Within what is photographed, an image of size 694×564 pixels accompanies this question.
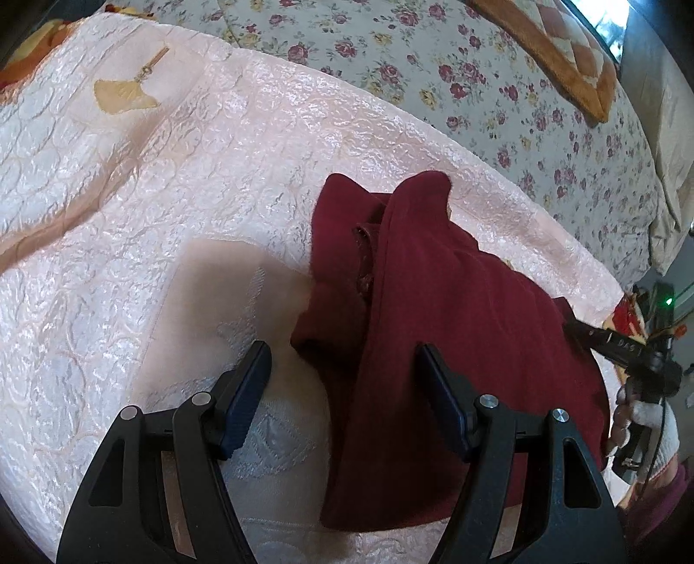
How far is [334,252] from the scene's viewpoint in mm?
145

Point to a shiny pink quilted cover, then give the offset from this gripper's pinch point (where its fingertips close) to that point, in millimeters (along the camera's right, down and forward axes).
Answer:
[174, 182], offset (-125, -110, 27)

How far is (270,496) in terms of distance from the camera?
0.077 meters

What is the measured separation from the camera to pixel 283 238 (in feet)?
0.520

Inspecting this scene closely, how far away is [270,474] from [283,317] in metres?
0.074

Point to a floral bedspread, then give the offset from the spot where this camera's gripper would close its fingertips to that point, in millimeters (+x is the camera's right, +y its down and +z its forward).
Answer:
(477, 74), offset (182, -320, 111)

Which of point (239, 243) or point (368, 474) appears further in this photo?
point (239, 243)

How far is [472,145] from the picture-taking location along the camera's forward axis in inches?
11.31

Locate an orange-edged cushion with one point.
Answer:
(564, 48)

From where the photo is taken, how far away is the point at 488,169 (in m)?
0.275

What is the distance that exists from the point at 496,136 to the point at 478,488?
1.298 ft

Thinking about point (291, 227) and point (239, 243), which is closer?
point (239, 243)

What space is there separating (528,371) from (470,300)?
64 mm

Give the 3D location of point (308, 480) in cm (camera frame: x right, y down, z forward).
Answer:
(-1.5, 8.1, 8.9)

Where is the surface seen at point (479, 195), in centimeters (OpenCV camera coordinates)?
(17.0, -11.2, 28.9)

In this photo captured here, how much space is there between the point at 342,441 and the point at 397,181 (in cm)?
25.8

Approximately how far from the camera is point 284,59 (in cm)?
21.9

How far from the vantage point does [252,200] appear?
168 mm

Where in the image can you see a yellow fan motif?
(124,93)

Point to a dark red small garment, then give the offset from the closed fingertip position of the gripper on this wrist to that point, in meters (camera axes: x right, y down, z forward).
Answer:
(456, 313), offset (0.062, -0.019, 0.006)

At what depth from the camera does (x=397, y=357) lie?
0.109 m

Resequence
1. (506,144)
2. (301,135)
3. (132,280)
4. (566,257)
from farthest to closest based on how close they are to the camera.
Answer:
(566,257), (506,144), (301,135), (132,280)
